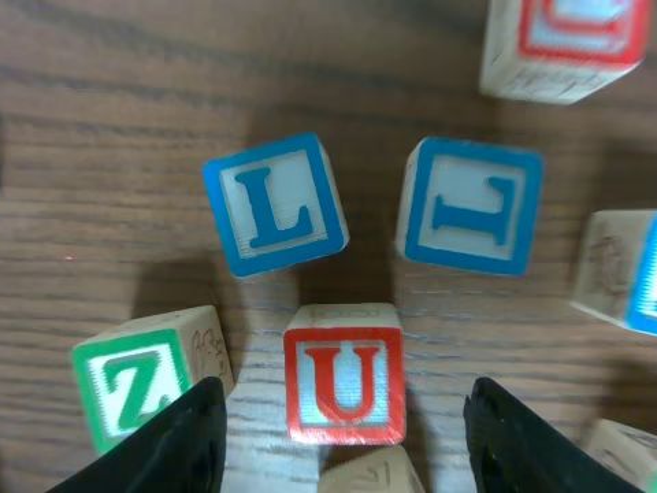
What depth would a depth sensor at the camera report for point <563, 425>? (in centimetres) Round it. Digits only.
14

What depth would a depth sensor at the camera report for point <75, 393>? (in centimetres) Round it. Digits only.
15

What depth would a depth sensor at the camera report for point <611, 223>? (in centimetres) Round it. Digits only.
12

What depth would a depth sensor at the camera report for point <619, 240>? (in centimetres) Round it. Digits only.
11

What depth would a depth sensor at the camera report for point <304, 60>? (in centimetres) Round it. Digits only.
14

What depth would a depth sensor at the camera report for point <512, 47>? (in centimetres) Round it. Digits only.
10

